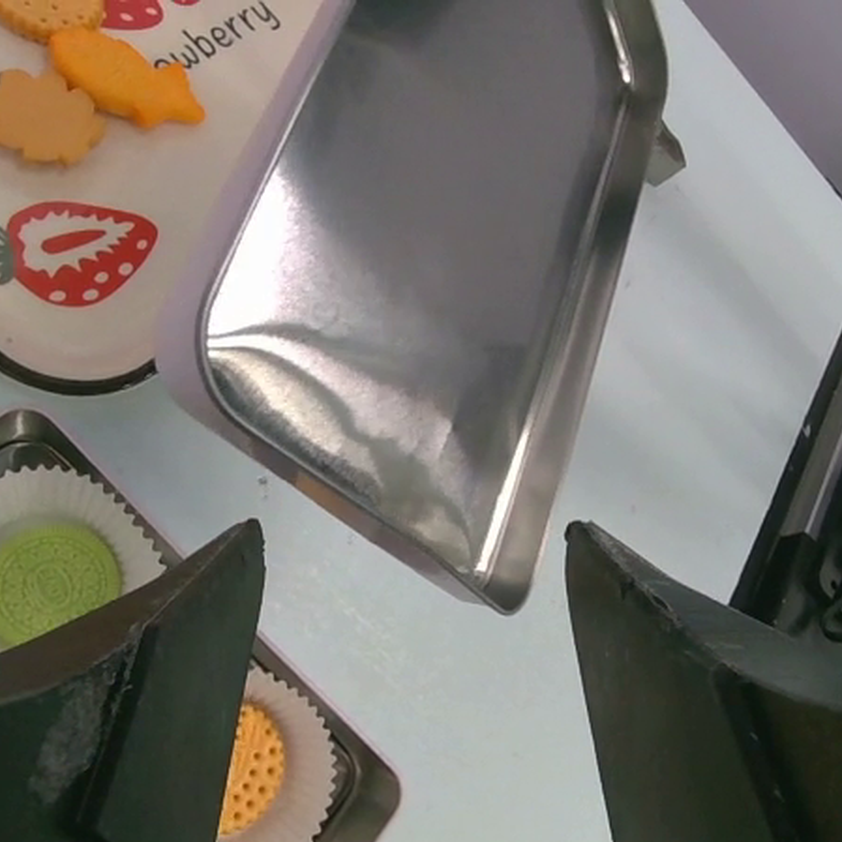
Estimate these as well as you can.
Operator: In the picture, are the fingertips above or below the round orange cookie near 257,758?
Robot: above
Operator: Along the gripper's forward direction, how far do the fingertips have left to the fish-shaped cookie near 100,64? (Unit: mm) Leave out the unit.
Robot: 238
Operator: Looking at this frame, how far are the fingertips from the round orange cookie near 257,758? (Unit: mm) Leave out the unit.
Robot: 165
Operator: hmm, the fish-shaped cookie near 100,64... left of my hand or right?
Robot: left
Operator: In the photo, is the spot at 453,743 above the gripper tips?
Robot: no
